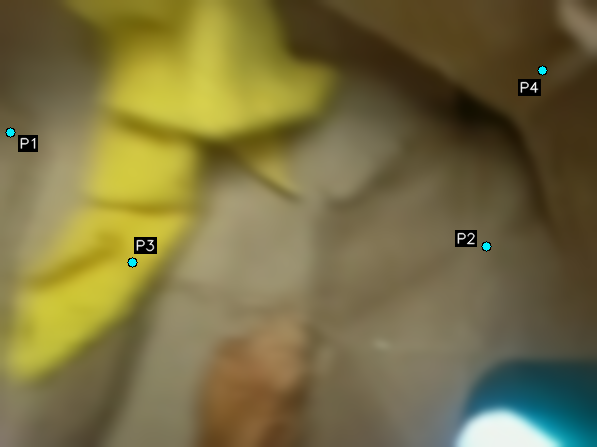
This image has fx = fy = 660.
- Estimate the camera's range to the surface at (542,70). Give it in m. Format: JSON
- {"answer_m": 0.15}
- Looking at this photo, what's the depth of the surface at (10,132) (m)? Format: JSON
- {"answer_m": 0.21}
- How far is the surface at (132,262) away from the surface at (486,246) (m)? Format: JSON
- {"answer_m": 0.11}
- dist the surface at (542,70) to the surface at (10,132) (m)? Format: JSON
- {"answer_m": 0.16}
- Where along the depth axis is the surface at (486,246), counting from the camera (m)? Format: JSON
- {"answer_m": 0.22}
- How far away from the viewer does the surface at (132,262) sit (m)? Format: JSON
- {"answer_m": 0.20}
